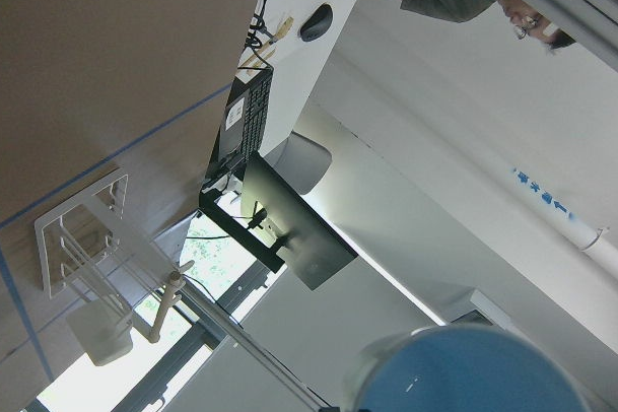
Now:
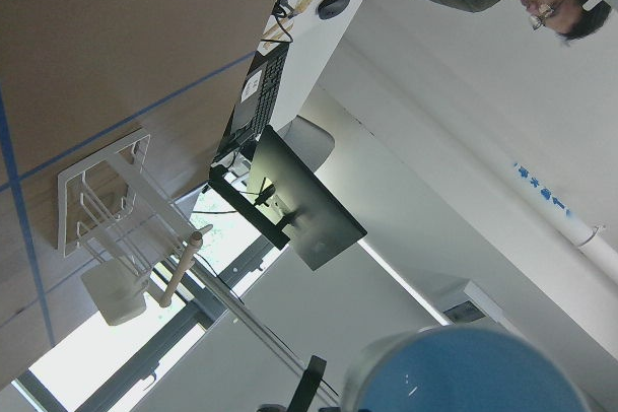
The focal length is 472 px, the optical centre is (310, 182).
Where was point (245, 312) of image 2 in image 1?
[245, 336]
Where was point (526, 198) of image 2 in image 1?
[527, 203]
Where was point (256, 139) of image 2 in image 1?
[247, 163]
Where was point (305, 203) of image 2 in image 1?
[297, 226]
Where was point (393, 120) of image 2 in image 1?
[388, 132]
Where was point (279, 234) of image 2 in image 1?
[273, 258]
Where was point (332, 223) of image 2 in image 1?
[323, 246]
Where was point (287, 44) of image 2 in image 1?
[270, 70]
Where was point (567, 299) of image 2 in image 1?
[574, 304]
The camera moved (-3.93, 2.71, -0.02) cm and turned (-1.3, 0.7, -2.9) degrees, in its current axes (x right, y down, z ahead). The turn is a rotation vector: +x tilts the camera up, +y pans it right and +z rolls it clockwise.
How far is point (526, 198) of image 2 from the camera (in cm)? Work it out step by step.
In image 1: (527, 203)
Lens distortion: small
With the camera's turn undone = (527, 203) rotated by (1.3, -0.7, 2.9) degrees = (519, 203)
Shift in x = 519 - 526 = -7 px, too small to triangulate
Estimated depth ≈ 244.3 cm
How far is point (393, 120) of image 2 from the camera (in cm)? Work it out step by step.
In image 1: (388, 132)
Lens distortion: small
With the camera's turn undone = (388, 132) rotated by (1.3, -0.7, 2.9) degrees = (385, 125)
Shift in x = 385 - 393 = -8 px, too small to triangulate
Estimated depth ≈ 245.2 cm
